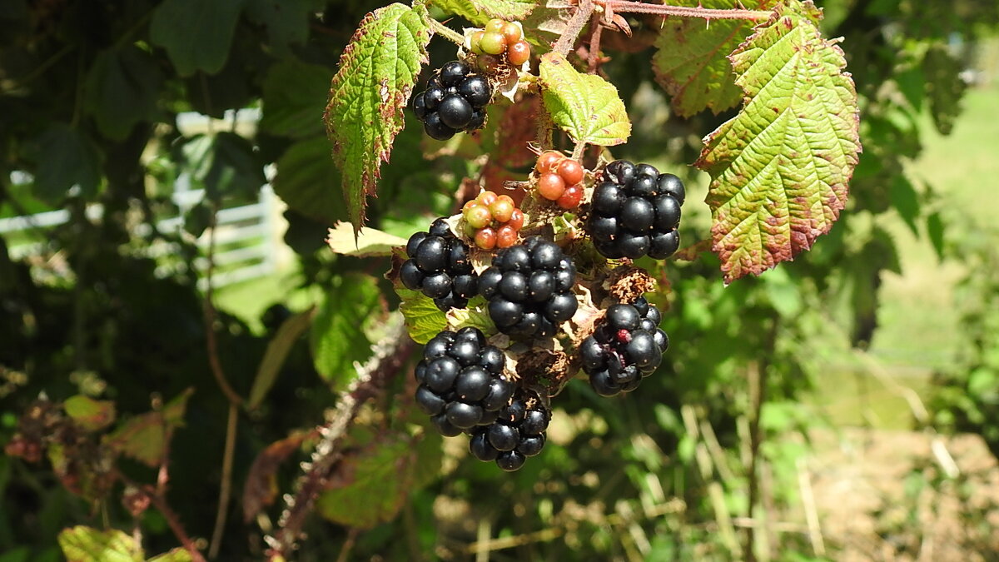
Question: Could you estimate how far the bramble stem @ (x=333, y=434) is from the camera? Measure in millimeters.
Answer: about 305 millimetres

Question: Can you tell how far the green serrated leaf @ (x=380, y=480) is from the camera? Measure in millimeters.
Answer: about 328 millimetres

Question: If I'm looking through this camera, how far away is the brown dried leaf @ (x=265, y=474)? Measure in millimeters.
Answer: about 338 millimetres

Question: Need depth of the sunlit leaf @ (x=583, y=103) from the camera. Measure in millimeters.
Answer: about 214 millimetres

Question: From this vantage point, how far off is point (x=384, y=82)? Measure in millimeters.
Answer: about 217 millimetres

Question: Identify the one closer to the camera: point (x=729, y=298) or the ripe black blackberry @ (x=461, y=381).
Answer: the ripe black blackberry @ (x=461, y=381)

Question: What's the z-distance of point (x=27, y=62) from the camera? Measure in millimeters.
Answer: about 368 millimetres

